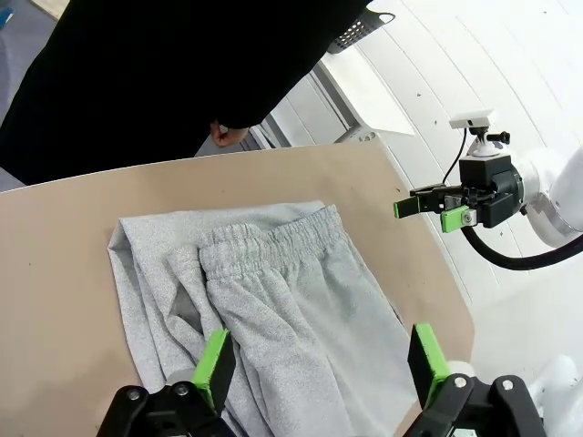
From the viewpoint of this photo, the spot at (x=475, y=130) is 37 cm away.
The camera is separated from the spot at (x=545, y=340) by 145 cm.
Of the spot at (x=467, y=44) and the spot at (x=390, y=212), the one in front from the camera's view is the spot at (x=390, y=212).
From the lens, the spot at (x=482, y=194) is about 33 cm away.
In the depth comparison of the spot at (x=180, y=181) and the spot at (x=243, y=182), the closer one is the spot at (x=180, y=181).
The 3D distance between the spot at (x=390, y=212) and the spot at (x=482, y=194) comes to 30 cm.
The Euclidean distance from the spot at (x=243, y=182) to the spot at (x=180, y=181) measures 8 cm.
